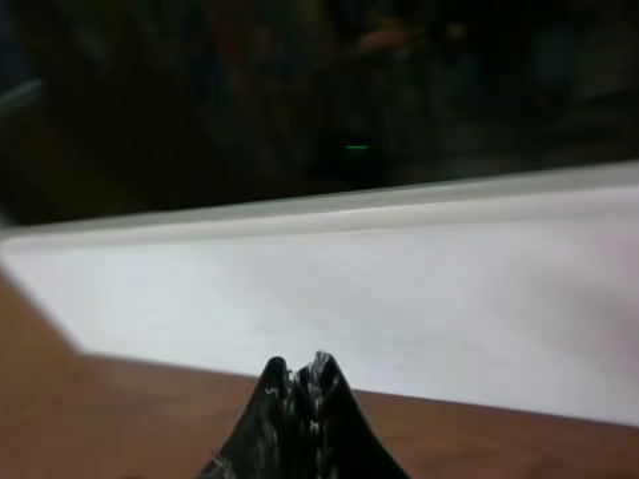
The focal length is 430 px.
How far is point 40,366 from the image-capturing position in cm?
101.1

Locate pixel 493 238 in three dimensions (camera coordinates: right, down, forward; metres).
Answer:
(0.191, -0.001, 0.489)

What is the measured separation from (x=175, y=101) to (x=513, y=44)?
3.869 feet

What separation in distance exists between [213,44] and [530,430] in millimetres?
1465

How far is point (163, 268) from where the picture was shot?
2.416ft

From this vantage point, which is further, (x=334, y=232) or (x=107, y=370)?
(x=107, y=370)

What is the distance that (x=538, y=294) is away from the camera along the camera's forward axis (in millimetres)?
520

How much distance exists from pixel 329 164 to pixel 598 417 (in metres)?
1.293

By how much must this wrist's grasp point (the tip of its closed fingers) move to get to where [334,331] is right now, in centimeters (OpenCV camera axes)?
(3.0, 11.4, 60.1)

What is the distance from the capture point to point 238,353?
84.3 centimetres

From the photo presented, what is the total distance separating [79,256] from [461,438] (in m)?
0.745

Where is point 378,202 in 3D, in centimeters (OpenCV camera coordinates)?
(7.2, -4.5, 53.7)

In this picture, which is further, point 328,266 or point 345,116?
point 345,116

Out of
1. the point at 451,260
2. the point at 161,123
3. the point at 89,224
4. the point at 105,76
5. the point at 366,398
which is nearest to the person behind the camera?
the point at 451,260

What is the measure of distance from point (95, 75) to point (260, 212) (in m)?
0.898

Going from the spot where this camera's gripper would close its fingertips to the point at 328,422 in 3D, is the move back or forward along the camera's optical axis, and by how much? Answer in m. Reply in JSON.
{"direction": "back", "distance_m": 0.030}

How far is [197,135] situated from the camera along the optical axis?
1514 millimetres

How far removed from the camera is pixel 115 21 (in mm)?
1246

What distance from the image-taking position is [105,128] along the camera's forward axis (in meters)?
1.193

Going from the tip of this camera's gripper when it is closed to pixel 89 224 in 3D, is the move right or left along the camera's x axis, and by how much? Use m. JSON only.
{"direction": "left", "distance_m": 0.440}

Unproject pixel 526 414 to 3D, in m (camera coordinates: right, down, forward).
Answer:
(0.305, 0.259, 0.655)

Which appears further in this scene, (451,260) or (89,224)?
(89,224)

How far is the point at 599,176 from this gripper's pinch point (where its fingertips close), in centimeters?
45.8

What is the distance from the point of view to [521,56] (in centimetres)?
152.3

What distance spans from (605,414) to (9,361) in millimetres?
1161

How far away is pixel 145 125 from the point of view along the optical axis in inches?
51.86

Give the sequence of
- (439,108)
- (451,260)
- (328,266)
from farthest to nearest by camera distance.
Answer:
(439,108)
(328,266)
(451,260)
